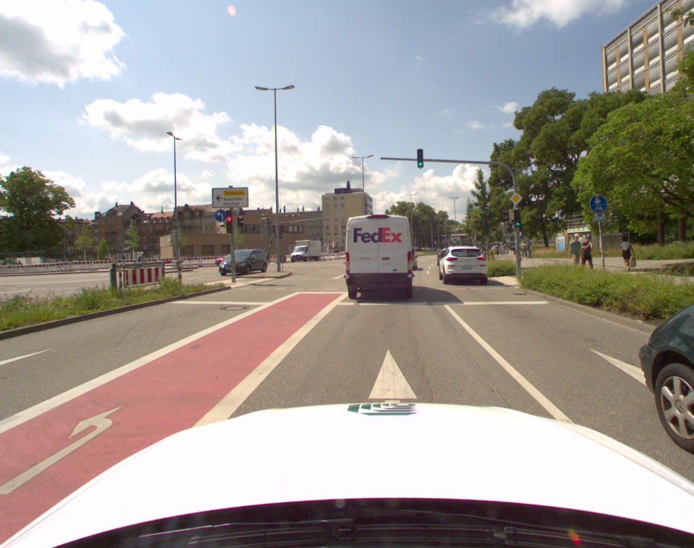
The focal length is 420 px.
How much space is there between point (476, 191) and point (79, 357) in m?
24.2

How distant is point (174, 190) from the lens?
130ft

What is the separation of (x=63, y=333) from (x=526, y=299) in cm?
1097

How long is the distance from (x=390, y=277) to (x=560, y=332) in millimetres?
5391

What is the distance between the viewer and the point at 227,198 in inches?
790

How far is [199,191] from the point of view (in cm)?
1980

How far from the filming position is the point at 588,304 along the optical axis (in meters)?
9.78

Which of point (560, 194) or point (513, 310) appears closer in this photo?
point (513, 310)

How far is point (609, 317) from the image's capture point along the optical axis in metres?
8.20

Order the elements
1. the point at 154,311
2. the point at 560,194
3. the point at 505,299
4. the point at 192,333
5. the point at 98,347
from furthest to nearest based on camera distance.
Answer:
the point at 560,194, the point at 505,299, the point at 154,311, the point at 192,333, the point at 98,347

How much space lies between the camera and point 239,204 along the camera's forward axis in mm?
20084

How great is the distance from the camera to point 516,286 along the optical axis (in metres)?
15.8

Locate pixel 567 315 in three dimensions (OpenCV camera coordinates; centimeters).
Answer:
(472, 88, 866)

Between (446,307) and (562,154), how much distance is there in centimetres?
4137

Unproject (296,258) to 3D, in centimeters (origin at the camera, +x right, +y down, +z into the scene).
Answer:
(-673, -218, 5759)

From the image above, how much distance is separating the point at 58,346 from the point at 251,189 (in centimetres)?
1411

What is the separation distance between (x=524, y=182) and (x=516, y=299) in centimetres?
4054

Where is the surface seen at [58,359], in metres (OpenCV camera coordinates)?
(-4.04, 1.18, 6.26)

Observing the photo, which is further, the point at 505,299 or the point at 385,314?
the point at 505,299

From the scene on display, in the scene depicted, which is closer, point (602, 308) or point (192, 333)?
point (192, 333)

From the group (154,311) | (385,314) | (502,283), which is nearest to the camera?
(385,314)

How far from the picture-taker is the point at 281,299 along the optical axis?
13060 millimetres

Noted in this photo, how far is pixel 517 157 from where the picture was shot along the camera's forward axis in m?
48.7
